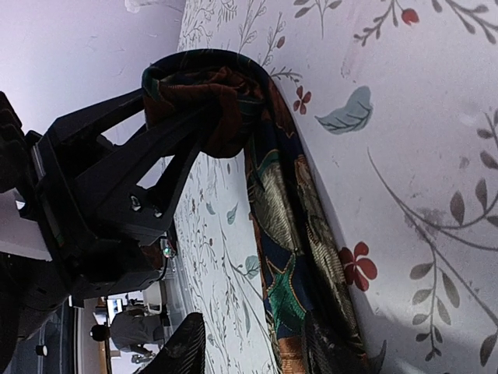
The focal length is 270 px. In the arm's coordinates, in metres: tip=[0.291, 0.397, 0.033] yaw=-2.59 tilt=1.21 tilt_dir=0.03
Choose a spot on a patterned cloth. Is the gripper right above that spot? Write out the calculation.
Patterned cloth: pixel (303, 280)
Spot straight below the gripper: (281, 314)
Gap right in the picture ≈ 0.009 m
Gap up in the picture ≈ 0.017 m
Picture right, in the arm's axes = (cos(yaw), sin(yaw)) = (cos(-2.59), sin(-2.59)) = (-0.852, -0.524)
Picture up, in the arm's axes = (-sin(yaw), cos(yaw)) = (0.524, -0.852)
Move = gap right · picture right + gap up · picture up = 0.009 · (-0.852, -0.524) + 0.017 · (0.524, -0.852) = (0.001, -0.019) m
Goal = tip + move = (0.291, 0.397) + (0.001, -0.019) = (0.292, 0.378) m
Distance to move = √(0.001² + (-0.019)²) = 0.019 m
Lined up (within 0.02 m)? 0.019 < 0.02, so yes
